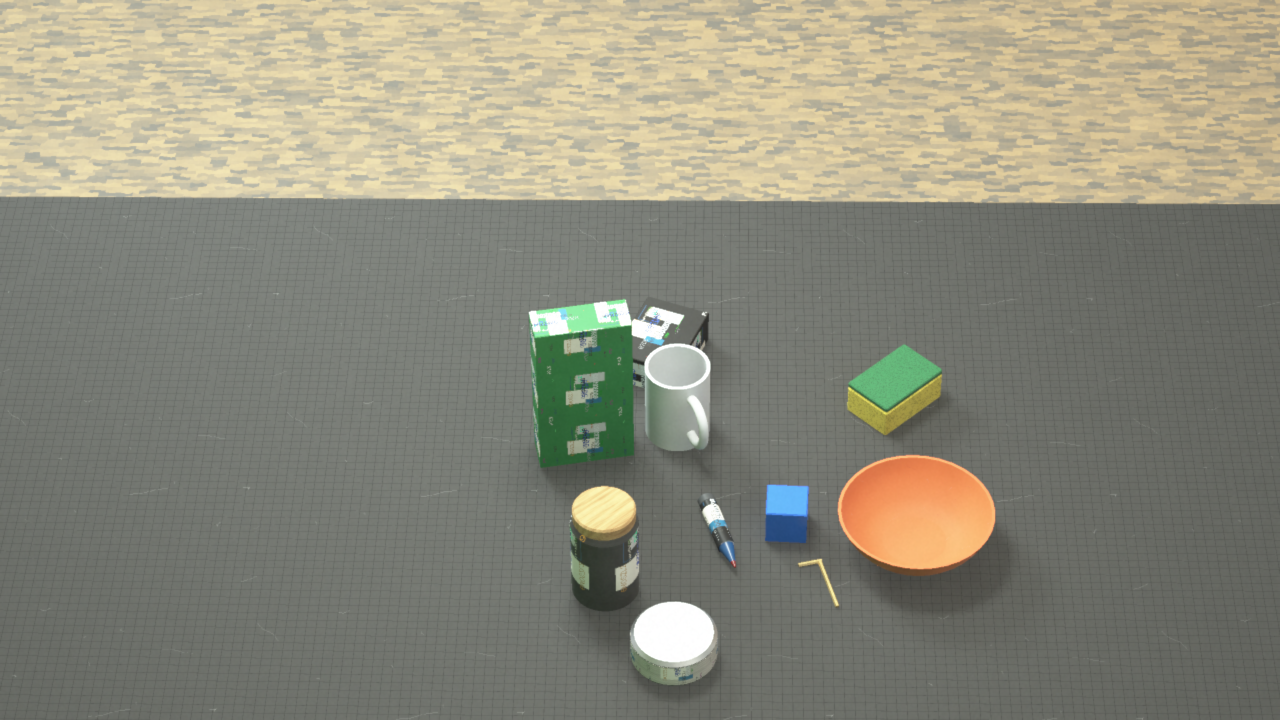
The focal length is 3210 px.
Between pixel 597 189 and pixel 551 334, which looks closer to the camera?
pixel 551 334

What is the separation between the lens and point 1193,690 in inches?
122.35

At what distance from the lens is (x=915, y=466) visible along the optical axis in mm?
3278

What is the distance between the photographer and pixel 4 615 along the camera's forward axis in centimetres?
319.3

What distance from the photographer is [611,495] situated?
3.140 metres

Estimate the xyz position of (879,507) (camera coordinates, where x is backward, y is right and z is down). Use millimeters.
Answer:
(-3273, 244, 150)

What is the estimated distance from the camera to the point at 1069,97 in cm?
514.5

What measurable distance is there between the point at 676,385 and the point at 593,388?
136 mm

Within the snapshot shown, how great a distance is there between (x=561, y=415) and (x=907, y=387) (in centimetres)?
36.8

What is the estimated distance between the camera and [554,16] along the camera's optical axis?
209.07 inches

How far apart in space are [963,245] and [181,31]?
208.4 centimetres

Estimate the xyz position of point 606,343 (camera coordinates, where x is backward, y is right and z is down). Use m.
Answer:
(-3.228, -0.034, -0.017)

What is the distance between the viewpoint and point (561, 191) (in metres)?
4.989

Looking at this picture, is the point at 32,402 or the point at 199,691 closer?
the point at 199,691

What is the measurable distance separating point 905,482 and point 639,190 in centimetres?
177.2

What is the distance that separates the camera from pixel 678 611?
3.141m

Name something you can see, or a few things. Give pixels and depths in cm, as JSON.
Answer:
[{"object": "mug", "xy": [677, 398], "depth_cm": 329.7}, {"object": "bowl", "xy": [916, 514], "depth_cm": 327.5}]

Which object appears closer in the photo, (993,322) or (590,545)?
(590,545)
